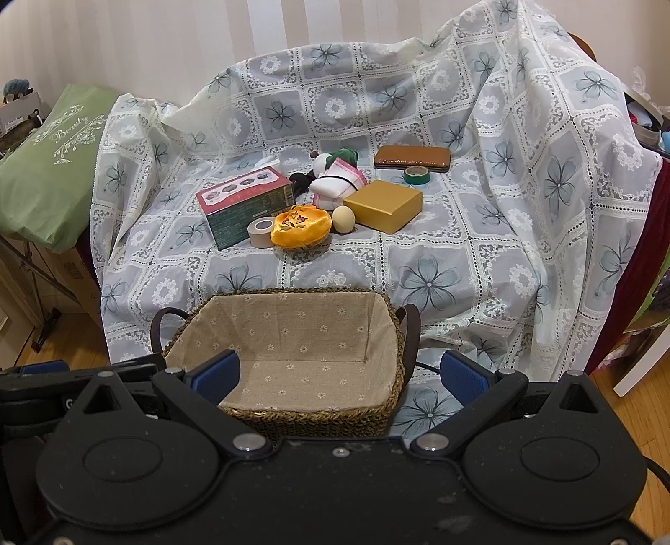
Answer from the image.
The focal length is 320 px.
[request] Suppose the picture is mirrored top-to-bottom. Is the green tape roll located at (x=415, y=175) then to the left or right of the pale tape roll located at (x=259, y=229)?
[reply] Right
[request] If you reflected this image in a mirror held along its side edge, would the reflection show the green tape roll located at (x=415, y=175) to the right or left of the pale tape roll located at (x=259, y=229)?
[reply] Left
